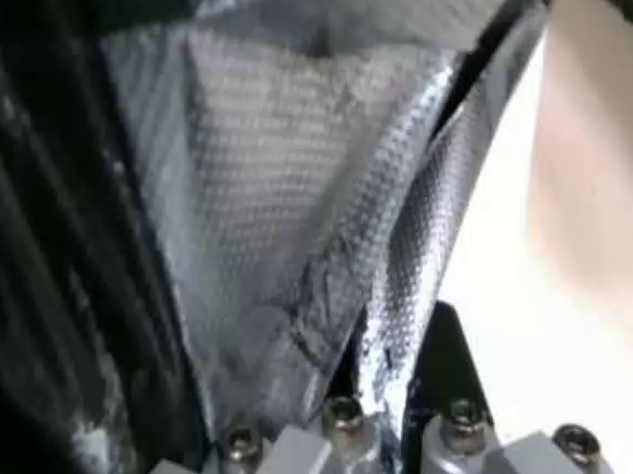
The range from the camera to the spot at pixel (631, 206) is 39.1 centimeters.
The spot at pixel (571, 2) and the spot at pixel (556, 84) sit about 4.7 centimeters from each other.
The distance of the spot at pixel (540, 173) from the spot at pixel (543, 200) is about 1.8 centimeters.
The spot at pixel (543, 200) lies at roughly 44.7 centimeters from the camera.
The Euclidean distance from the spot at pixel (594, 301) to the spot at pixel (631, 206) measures 7.1 centimeters.
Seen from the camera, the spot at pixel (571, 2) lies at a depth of 39.3 centimeters.
